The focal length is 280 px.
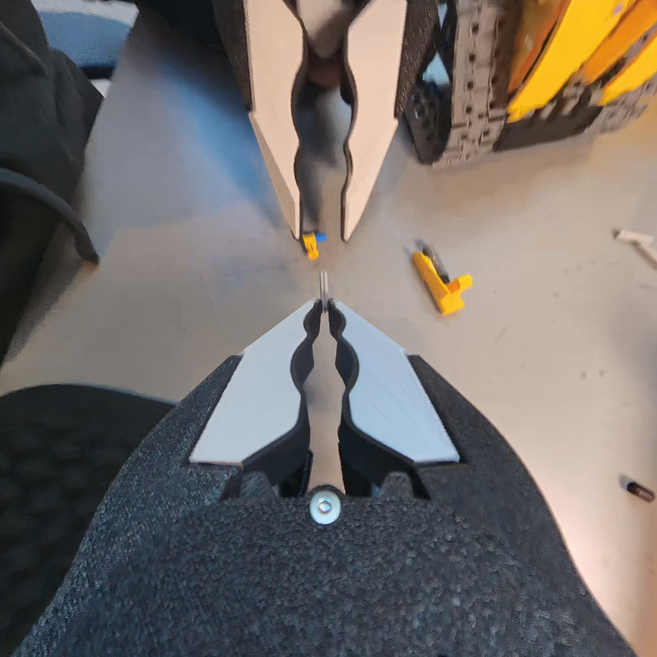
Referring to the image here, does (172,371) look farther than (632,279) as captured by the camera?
No

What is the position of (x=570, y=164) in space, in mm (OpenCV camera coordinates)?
(191, -129, 217)

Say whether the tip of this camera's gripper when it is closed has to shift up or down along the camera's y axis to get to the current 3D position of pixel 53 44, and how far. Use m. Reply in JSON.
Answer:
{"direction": "up", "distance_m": 0.307}

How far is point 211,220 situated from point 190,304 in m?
0.063

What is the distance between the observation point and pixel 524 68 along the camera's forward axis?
0.162 m

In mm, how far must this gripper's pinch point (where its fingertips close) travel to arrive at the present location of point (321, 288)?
9

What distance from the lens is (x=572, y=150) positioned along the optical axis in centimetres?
22.0

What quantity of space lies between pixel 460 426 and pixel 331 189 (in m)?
0.188

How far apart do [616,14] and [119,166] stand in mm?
302

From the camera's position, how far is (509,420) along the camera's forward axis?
168 millimetres

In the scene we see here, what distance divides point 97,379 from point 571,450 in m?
0.287

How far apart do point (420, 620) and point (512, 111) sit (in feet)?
0.770

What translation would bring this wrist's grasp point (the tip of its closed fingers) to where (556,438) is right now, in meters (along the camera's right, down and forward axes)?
(0.137, 0.080, 0.013)

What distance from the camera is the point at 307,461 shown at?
0.516 ft

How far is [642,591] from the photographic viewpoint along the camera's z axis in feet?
0.481

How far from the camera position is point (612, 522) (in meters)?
0.155

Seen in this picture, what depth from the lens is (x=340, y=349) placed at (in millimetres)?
105

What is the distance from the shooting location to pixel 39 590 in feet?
0.402

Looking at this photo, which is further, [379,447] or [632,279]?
[632,279]

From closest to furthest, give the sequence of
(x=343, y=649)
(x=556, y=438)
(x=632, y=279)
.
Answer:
(x=343, y=649)
(x=556, y=438)
(x=632, y=279)

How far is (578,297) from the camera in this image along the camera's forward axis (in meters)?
0.189

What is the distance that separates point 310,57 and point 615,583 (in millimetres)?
342

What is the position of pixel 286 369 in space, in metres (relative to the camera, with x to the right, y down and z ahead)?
(-0.014, 0.013, 0.089)

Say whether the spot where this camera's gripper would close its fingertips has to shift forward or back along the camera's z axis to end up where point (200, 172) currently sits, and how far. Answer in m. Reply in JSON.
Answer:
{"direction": "forward", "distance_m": 0.052}

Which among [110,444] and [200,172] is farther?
[200,172]

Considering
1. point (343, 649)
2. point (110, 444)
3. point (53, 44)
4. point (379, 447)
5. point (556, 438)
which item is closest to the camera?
point (343, 649)

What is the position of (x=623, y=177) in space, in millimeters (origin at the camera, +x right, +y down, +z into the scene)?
(231, -118, 215)
